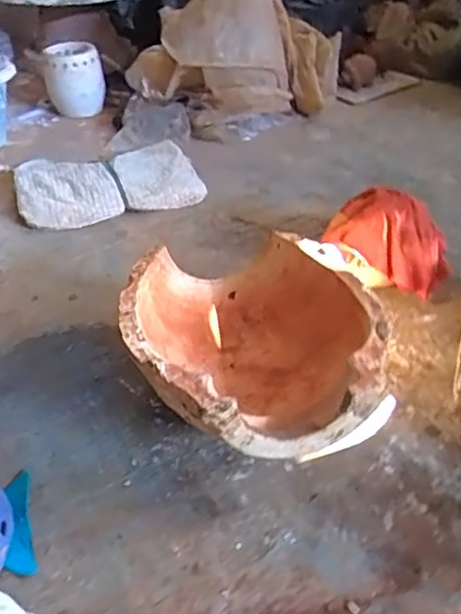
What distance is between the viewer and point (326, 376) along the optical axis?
67.7 centimetres

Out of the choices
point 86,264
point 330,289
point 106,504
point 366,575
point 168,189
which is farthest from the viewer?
point 168,189

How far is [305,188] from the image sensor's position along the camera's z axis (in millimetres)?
1192

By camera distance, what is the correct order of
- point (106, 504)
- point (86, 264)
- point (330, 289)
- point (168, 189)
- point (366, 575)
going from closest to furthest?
point (366, 575), point (106, 504), point (330, 289), point (86, 264), point (168, 189)

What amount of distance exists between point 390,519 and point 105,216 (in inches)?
27.35

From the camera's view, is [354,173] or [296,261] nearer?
[296,261]

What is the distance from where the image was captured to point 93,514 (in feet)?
1.957

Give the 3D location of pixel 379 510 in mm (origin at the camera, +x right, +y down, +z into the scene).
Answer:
(159, 217, 596)

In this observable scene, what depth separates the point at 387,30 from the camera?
1792mm

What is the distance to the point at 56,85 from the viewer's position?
1363mm

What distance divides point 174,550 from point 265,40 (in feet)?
3.441

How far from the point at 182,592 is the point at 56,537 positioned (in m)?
0.142

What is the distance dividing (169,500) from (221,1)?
1018 millimetres

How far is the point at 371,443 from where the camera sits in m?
0.659

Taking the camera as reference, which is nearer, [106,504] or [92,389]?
[106,504]

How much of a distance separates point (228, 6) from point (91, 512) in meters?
1.020

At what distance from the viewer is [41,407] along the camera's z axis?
71.3 centimetres

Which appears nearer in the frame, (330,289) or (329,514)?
(329,514)

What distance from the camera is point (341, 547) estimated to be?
1.857 feet

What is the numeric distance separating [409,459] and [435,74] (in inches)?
51.76

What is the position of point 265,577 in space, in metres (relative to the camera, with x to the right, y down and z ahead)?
(0.035, 0.264, 0.546)

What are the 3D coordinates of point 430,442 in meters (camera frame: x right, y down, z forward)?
(0.234, 0.159, 0.656)

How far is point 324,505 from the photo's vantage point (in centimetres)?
60.1
